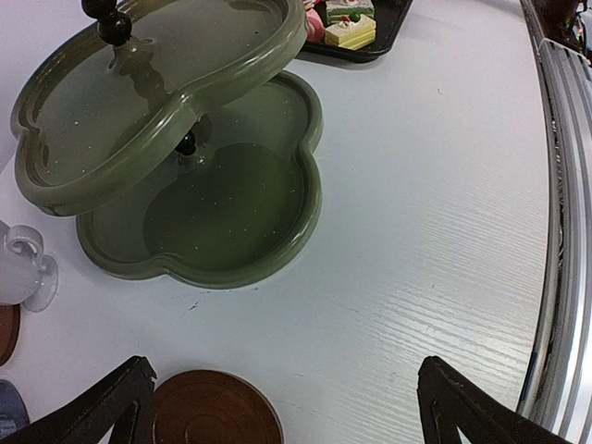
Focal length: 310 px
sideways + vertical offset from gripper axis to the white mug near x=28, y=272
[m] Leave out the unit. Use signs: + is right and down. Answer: [-0.240, 0.054]
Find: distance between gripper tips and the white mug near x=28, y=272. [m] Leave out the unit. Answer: 0.272
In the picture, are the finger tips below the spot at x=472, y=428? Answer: no
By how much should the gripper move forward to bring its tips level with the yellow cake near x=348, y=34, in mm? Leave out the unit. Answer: 327
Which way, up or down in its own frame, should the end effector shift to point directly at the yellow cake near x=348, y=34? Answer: up
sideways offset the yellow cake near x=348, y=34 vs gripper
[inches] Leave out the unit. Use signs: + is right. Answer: 2.9
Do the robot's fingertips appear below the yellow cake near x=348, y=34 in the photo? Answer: yes
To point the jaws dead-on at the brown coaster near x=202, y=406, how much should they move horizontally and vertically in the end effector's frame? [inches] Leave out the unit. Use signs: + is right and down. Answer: [-2.4, 4.8]
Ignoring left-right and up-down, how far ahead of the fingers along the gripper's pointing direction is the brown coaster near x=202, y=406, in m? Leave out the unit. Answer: 0.056
